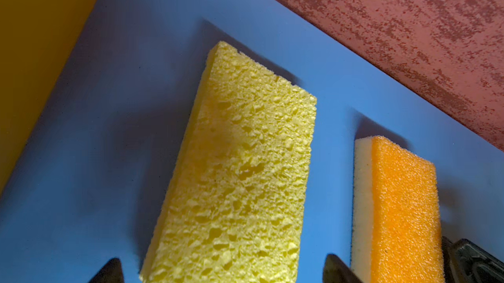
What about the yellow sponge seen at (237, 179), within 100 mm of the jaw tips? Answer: Yes
